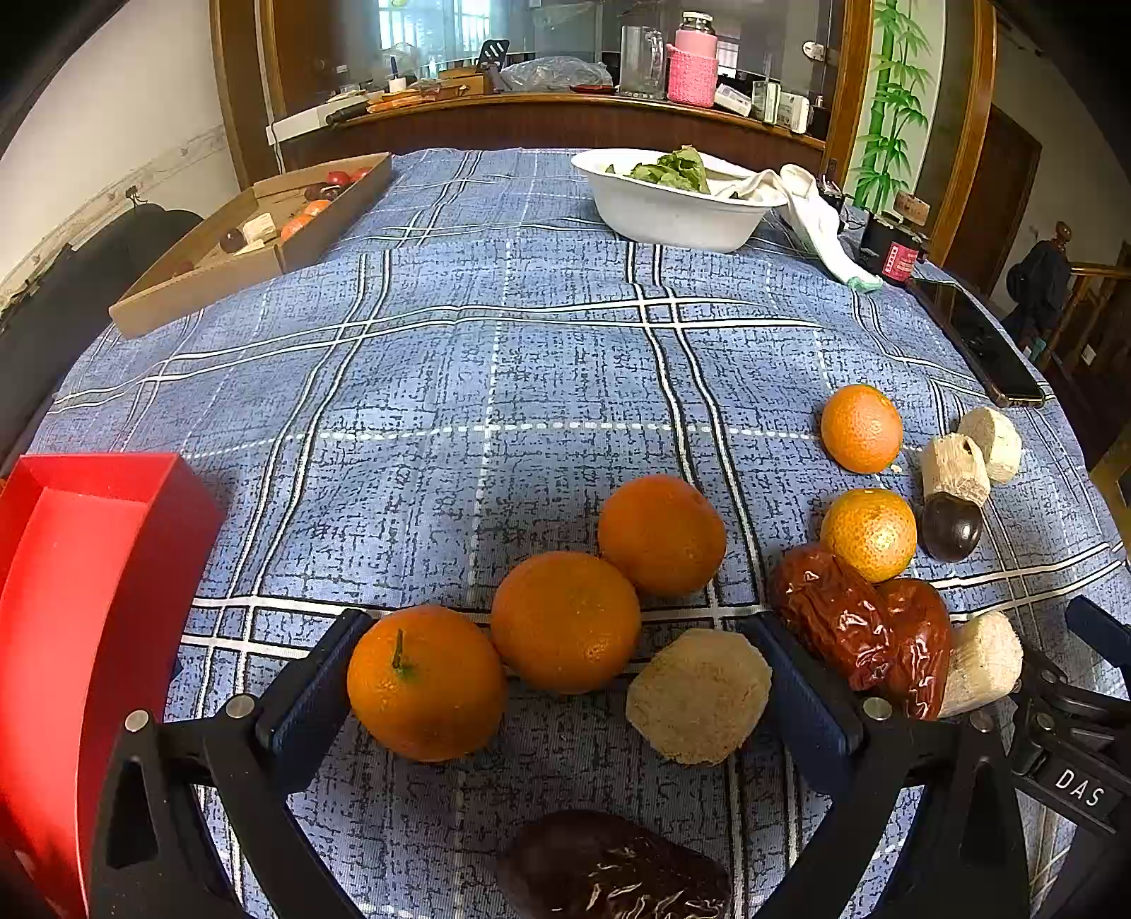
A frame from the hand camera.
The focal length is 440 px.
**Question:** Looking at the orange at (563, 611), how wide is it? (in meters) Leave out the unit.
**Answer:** 0.032

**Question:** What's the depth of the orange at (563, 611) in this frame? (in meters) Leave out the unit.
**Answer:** 0.087

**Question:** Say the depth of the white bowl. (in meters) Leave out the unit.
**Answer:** 0.216

